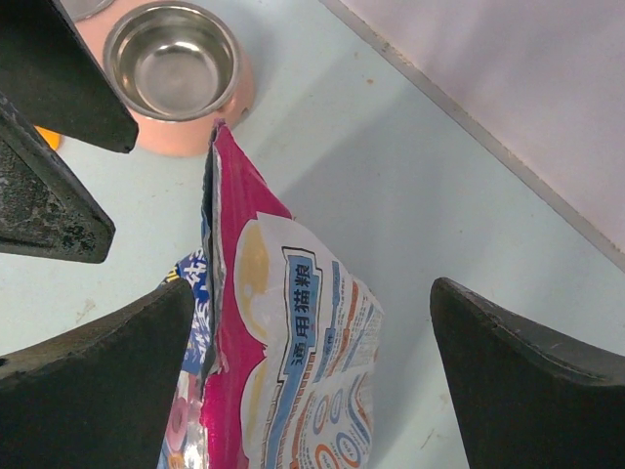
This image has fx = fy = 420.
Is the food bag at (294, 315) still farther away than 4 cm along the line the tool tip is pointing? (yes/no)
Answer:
No.
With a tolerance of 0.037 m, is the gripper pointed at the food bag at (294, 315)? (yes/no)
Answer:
No.
